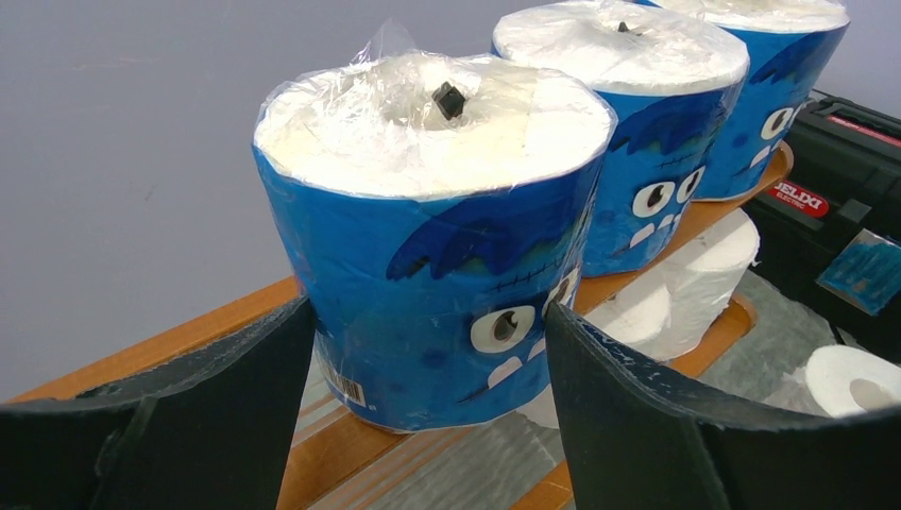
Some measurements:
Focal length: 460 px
1. Ranking the objects by how close they appear to the image's bottom edge, closest first, does the blue cartoon wrapper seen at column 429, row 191 rank above the blue-wrapped roll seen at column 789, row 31?
yes
2. For an arm entering from the left edge of the camera's view, which of the blue cartoon wrapper or the blue-wrapped roll is first in line?
the blue cartoon wrapper
3. Suppose the blue cartoon wrapper is centered in the frame; which way should the camera turn to center the blue-wrapped roll instead, right or left?
right
